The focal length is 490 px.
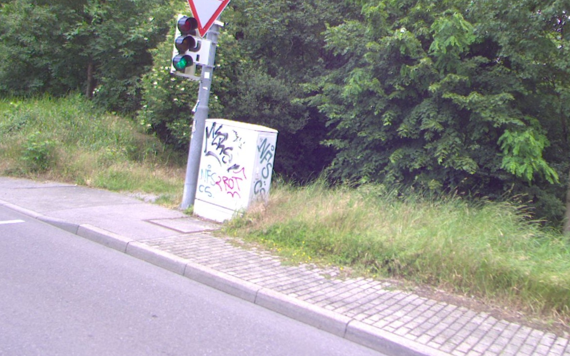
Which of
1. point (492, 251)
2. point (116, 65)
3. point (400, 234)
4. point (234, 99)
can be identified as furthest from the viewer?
point (116, 65)

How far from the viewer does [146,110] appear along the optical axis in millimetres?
12865

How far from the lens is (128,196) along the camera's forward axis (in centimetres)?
944

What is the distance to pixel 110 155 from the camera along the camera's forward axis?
1141cm

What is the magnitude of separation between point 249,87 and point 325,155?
4.09 m

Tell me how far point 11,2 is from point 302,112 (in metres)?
12.6

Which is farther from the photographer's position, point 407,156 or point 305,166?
point 305,166

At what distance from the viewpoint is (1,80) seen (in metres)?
17.9

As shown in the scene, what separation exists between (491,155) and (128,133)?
848 cm

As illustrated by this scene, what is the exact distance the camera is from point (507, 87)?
8.94 metres

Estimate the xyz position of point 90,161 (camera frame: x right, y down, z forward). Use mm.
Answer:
(-3854, -327, 10458)

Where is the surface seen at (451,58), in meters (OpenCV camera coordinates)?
(3.46, -2.37, 9.81)

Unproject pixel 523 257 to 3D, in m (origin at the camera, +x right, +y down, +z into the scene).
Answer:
(2.83, 0.91, 5.64)

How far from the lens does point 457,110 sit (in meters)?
9.53

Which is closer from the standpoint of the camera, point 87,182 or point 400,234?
point 400,234

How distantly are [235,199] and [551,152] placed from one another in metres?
6.37

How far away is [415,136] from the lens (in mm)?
11667

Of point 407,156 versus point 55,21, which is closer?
point 407,156

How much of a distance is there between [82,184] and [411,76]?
268 inches

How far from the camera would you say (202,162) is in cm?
799

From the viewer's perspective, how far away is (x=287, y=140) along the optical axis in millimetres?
14621

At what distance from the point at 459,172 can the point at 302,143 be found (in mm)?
5531

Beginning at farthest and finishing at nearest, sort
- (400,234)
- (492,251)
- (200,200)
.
(200,200), (400,234), (492,251)
